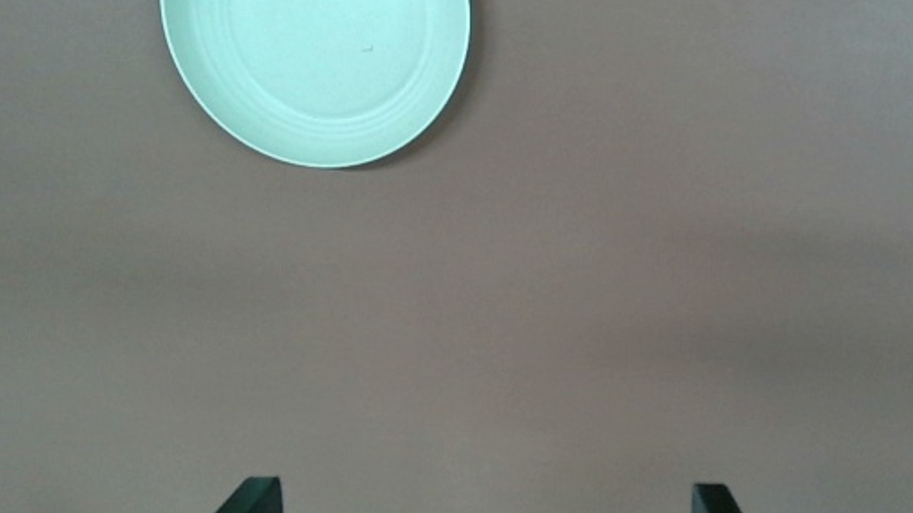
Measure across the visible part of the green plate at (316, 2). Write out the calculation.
Real size ≈ 22.6 cm
Edges: (162, 5), (469, 5)
Apparent size = 469 − 162 = 307 px
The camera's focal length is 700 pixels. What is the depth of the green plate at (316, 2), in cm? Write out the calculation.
Distance = focal length × real size ÷ apparent size = 700 × 22.6 ÷ 307 = 51.5 cm
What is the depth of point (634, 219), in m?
0.57
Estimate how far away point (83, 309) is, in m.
0.59
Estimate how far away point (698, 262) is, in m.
0.58
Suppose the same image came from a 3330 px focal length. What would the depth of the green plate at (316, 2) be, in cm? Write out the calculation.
Distance = focal length × real size ÷ apparent size = 3330 × 22.6 ÷ 307 = 245.1 cm
